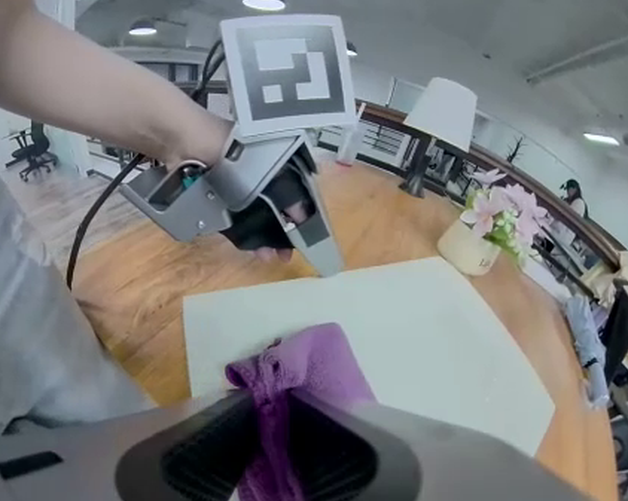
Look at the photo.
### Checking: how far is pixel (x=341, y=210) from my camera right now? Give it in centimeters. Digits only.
48.7

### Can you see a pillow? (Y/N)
N

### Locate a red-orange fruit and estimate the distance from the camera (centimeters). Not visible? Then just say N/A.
N/A

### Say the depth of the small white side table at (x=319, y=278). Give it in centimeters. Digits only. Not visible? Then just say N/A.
N/A

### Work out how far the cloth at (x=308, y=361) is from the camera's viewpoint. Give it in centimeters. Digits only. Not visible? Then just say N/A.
10.2

